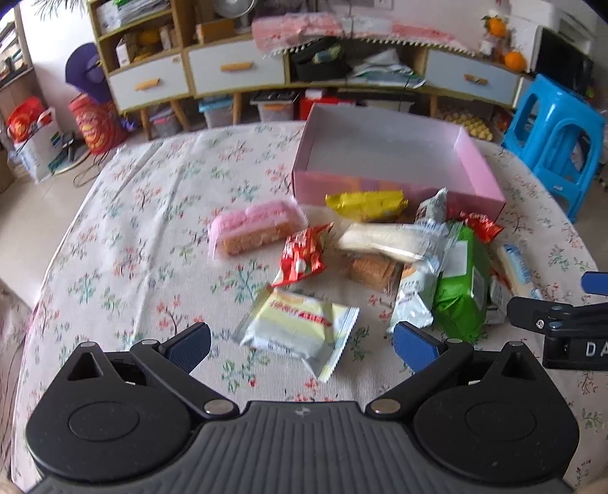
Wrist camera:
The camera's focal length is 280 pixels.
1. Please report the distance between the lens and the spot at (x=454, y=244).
20.4 cm
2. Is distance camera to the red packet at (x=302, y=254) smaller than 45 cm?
yes
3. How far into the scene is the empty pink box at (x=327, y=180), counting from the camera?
28.2 cm
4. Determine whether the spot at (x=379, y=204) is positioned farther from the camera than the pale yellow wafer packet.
yes
